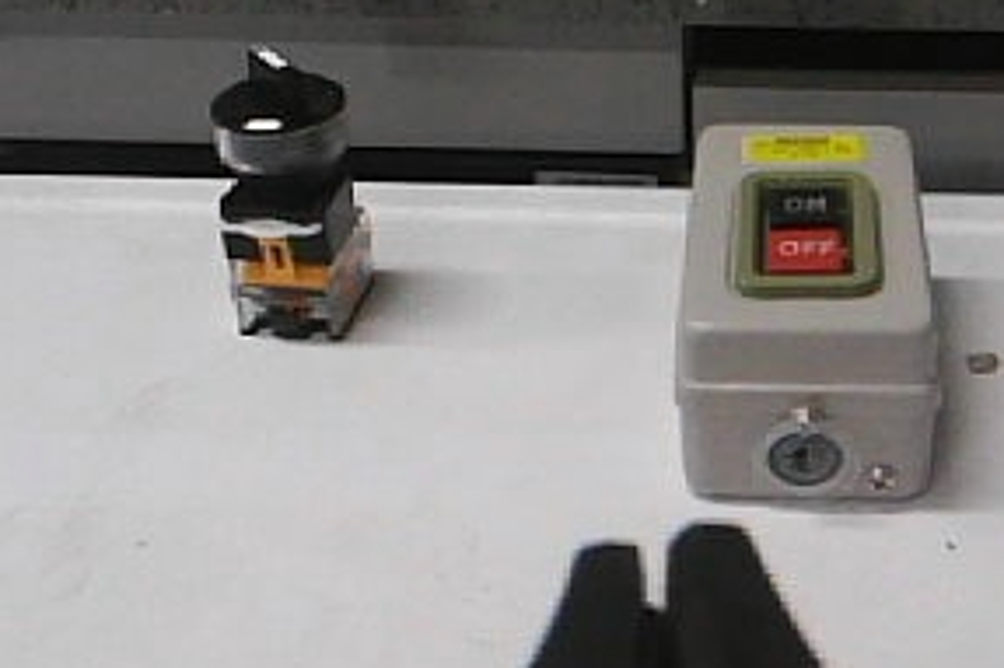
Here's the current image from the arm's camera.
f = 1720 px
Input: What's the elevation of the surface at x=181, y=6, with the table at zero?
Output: 61 millimetres.
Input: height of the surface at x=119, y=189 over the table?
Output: 0 millimetres.
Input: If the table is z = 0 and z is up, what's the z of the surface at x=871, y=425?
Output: 24 millimetres.
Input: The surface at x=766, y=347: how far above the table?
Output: 44 millimetres.
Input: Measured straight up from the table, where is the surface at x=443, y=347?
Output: 0 millimetres.
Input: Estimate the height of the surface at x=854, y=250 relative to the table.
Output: 52 millimetres.
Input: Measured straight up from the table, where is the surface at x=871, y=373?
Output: 38 millimetres.
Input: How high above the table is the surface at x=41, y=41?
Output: 44 millimetres.
